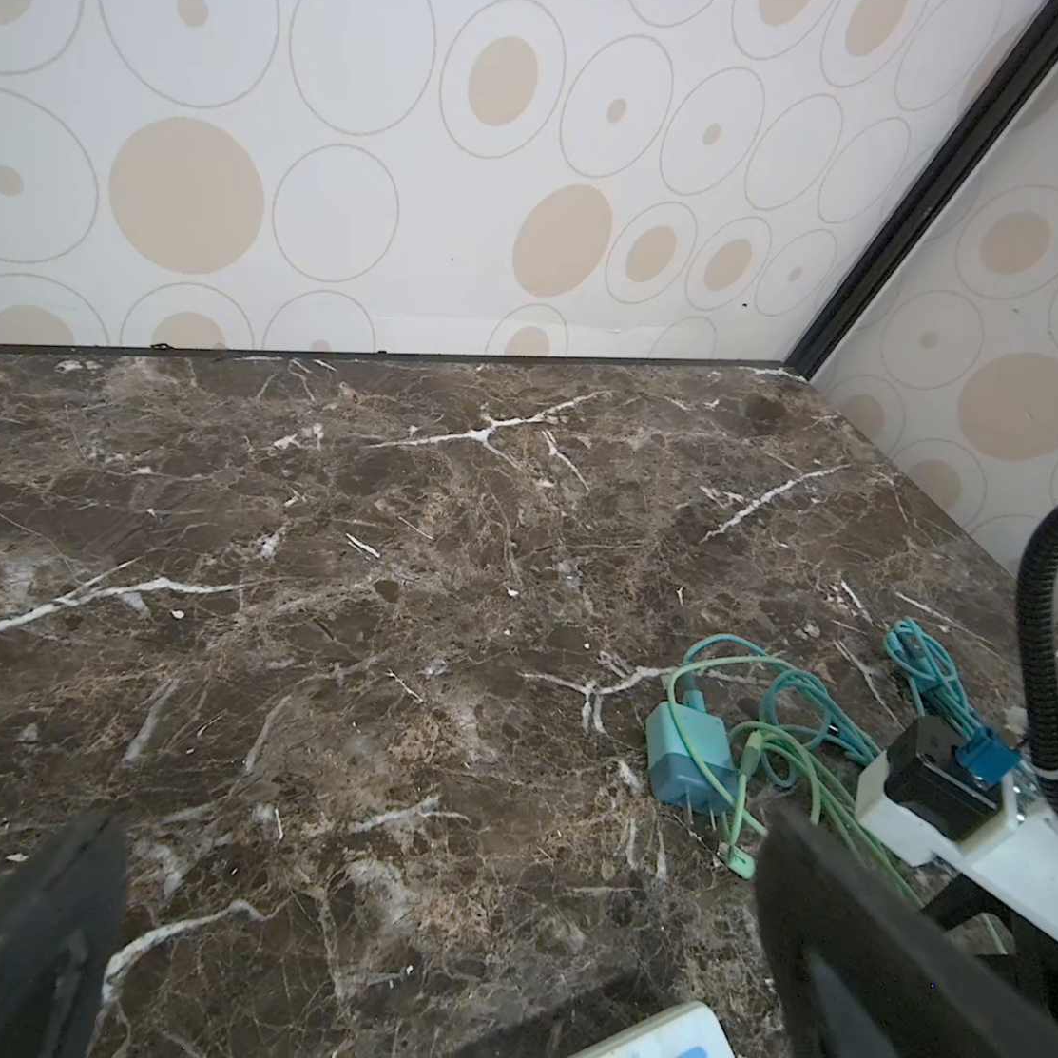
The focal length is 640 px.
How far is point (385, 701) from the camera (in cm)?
34.8
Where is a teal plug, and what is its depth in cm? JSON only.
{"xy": [677, 782], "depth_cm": 34.1}
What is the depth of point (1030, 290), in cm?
65.1
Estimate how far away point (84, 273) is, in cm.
46.7
